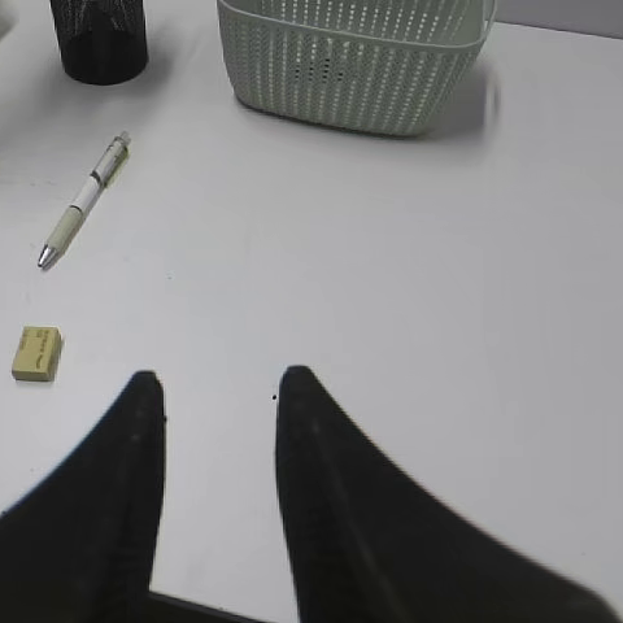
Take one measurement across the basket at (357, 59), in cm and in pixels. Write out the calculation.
True size ≈ 17.7 cm
Edge pixels: (226, 68), (470, 68)
Size in the image = 470 − 226 = 244 px
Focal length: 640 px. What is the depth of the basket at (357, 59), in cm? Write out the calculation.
Depth = focal length × true size ÷ size in the image = 640 × 17.7 ÷ 244 = 46.4 cm
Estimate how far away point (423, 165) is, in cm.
48.2
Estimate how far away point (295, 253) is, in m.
0.425
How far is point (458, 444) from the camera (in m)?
0.346
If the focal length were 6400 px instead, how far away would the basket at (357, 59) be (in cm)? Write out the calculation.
Depth = focal length × true size ÷ size in the image = 6400 × 17.7 ÷ 244 = 464.3 cm
